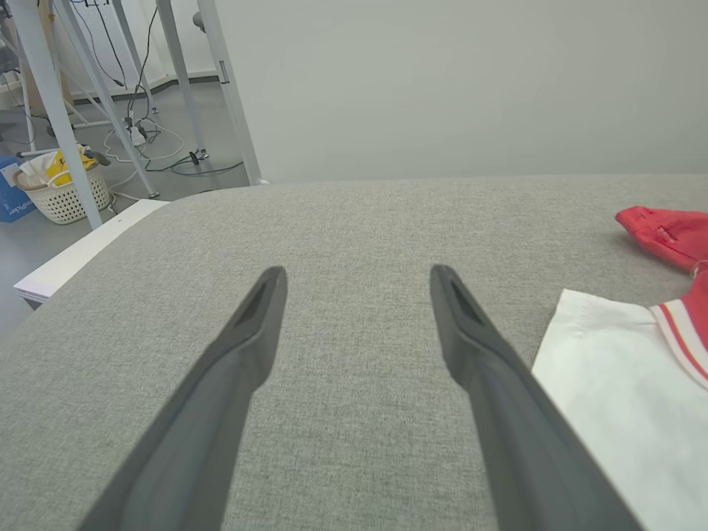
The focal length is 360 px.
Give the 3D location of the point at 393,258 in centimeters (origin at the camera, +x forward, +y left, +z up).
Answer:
(26.5, -2.9, 0.5)

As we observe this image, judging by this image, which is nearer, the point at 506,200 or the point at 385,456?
the point at 385,456

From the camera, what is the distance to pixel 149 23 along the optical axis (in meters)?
2.312

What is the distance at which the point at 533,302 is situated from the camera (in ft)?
0.716

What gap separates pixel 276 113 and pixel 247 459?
1.851ft

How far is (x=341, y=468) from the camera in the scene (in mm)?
161

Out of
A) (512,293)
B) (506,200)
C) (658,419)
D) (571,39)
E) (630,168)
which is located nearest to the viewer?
(658,419)

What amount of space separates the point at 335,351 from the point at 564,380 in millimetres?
116

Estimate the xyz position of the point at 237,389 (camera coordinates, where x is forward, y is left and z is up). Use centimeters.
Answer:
(7.2, 2.3, -2.5)

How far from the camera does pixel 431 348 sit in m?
0.201

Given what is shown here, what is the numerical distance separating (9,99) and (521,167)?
2.860 m

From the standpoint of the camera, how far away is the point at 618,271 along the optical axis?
0.232 m

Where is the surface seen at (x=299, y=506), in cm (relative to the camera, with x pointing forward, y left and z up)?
(15.2, 2.3, -10.1)

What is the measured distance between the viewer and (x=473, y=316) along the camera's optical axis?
8.5cm

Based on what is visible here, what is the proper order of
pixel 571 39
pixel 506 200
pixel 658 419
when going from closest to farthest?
pixel 658 419
pixel 506 200
pixel 571 39

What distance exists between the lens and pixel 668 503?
0.138m

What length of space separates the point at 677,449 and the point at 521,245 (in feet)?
0.477

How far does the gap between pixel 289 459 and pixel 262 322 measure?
115 mm

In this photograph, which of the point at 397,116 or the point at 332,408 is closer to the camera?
the point at 332,408

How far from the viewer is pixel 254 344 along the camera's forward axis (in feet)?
0.254

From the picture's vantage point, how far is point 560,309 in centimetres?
19.4

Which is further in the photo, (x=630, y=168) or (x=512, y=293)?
(x=630, y=168)

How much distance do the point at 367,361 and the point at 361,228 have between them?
0.133 m
